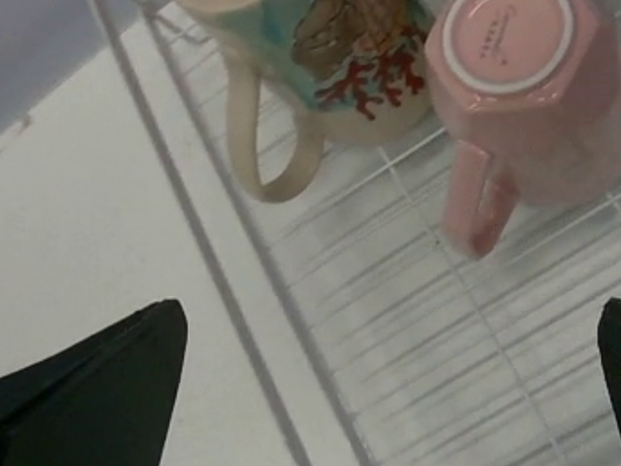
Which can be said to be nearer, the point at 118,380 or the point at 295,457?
the point at 118,380

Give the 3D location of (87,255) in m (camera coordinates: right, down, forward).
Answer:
(-0.156, 0.016, 0.523)

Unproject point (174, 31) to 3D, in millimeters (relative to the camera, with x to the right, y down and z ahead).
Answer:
(-92, -139, 499)

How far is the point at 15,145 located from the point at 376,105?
0.35 m

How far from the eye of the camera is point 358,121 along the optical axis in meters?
0.36

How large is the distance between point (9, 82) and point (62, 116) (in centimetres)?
6.1

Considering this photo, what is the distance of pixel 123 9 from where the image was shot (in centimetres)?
55.2

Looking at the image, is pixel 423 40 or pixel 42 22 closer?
pixel 423 40

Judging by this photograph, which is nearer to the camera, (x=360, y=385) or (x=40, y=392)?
(x=40, y=392)

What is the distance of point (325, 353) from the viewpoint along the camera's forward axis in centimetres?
42.7

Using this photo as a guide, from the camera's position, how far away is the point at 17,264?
552 mm

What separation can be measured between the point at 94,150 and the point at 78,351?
44.4cm

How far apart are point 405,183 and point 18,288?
0.30 m

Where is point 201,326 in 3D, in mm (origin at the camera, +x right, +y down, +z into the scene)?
(-69, 60, 469)

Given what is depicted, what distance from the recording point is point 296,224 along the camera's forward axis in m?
0.45

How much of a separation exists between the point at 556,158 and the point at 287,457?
250 millimetres

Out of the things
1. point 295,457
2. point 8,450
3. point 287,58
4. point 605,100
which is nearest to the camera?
point 8,450

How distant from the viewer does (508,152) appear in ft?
0.88

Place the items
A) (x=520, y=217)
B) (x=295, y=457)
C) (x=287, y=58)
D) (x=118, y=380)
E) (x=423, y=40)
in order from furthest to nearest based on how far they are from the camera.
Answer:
(x=295, y=457) > (x=520, y=217) > (x=423, y=40) > (x=287, y=58) > (x=118, y=380)

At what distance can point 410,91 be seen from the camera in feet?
1.15

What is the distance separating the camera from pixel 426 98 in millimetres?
366

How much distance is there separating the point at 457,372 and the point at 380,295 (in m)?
0.06

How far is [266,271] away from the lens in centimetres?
45.0
